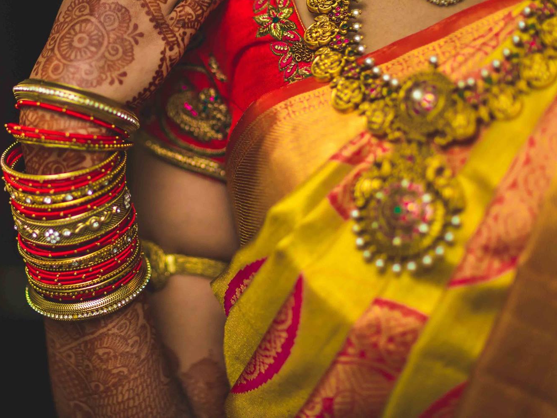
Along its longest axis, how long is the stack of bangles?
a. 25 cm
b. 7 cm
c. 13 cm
c

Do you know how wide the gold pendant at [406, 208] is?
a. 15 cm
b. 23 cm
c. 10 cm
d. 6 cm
d

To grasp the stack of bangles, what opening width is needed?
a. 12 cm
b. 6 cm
b

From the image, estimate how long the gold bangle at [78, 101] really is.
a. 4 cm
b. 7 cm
b

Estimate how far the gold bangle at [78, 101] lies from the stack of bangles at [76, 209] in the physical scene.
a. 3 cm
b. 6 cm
b

